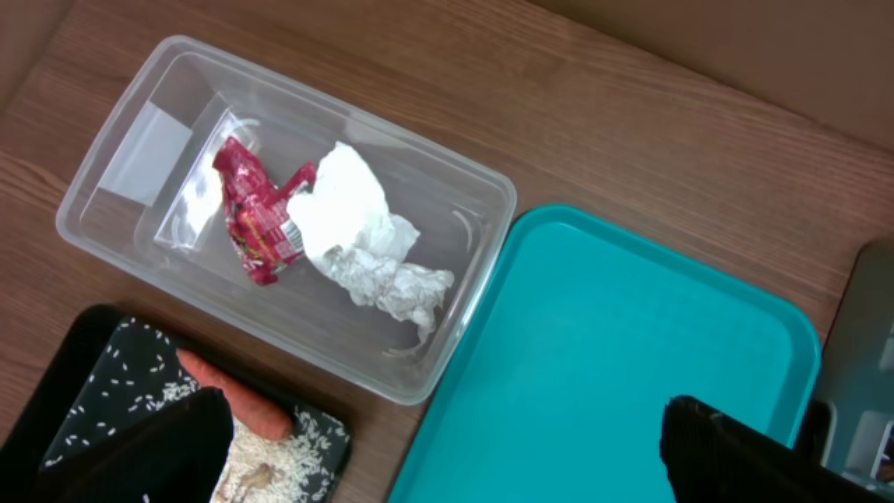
> How far ahead of the fingertips is the red wrapper, measured along the gripper's pointing direction? Answer in centimetres.
30cm.
> The red wrapper is to the right of the end effector, true? (Y/N)
N.
> What's the distance from the claw tips to the carrot? Answer in centimetres.
36cm.
